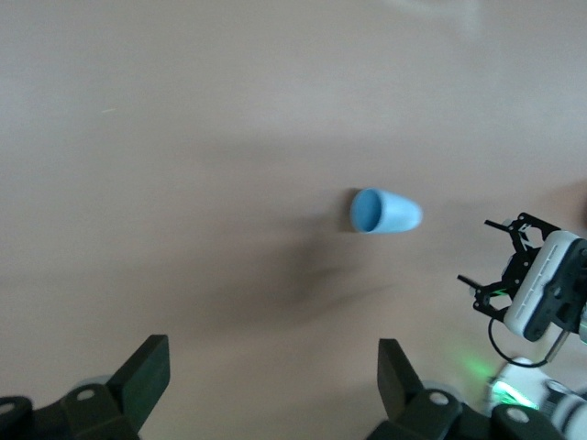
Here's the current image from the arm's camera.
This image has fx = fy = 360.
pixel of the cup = (383, 212)
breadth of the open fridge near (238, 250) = no open fridge visible
